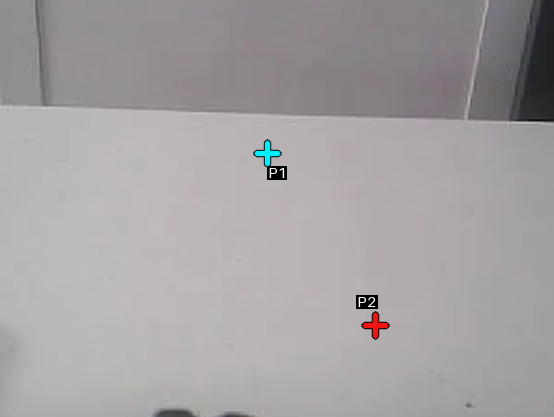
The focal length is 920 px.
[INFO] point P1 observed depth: 66.2 centimeters
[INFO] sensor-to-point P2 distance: 47.1 centimeters
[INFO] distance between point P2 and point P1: 22.2 centimeters
